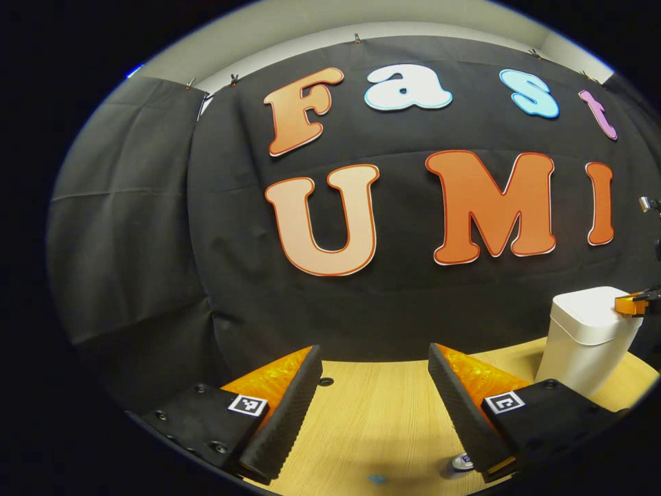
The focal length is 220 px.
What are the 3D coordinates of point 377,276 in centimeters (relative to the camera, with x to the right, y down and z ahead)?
(6.9, 4.8, 31.9)

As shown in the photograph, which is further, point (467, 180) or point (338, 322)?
point (338, 322)

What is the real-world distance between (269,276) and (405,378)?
343 mm

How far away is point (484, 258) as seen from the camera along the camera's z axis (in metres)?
0.247

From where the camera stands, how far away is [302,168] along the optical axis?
317mm

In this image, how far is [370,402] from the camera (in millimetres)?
310

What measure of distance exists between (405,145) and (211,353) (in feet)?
2.040

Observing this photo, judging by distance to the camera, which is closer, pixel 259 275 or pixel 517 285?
pixel 517 285

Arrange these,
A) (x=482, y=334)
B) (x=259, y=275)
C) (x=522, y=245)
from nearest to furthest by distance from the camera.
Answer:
(x=522, y=245)
(x=482, y=334)
(x=259, y=275)

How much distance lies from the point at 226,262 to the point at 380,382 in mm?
405

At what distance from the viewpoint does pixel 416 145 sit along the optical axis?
9.44 inches

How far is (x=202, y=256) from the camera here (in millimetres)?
419

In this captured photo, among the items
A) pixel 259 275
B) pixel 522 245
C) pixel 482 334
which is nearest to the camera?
pixel 522 245

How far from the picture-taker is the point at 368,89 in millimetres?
241

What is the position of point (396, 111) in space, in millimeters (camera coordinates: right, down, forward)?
(79, -211, 236)

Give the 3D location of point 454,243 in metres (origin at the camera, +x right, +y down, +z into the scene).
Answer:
(0.162, -0.007, 0.256)

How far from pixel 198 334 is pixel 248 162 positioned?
428mm

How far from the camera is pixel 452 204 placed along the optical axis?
24.3 centimetres

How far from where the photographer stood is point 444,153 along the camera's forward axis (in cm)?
22.8

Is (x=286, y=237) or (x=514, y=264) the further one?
(x=286, y=237)

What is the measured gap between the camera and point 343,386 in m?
0.374

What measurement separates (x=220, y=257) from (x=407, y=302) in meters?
0.364

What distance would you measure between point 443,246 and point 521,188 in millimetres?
148
